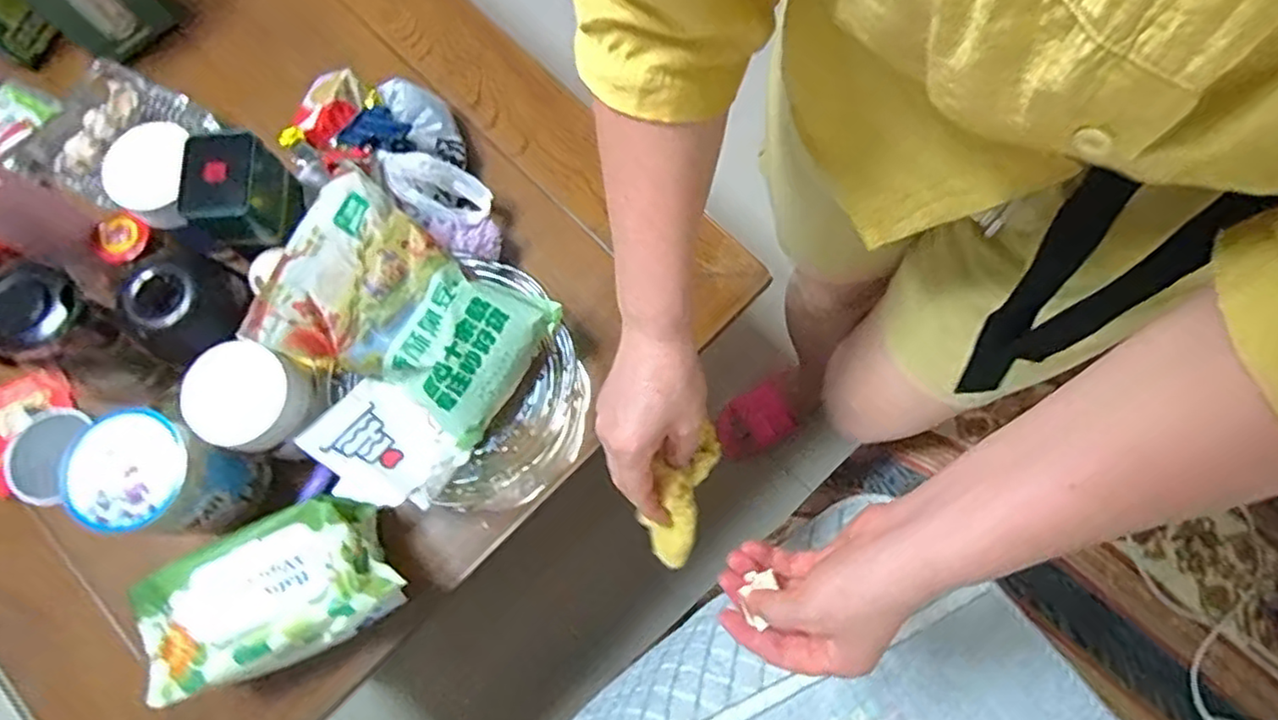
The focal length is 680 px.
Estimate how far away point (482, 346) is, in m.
0.584
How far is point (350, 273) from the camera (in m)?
0.592
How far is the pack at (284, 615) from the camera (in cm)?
56.3
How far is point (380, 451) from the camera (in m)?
0.599
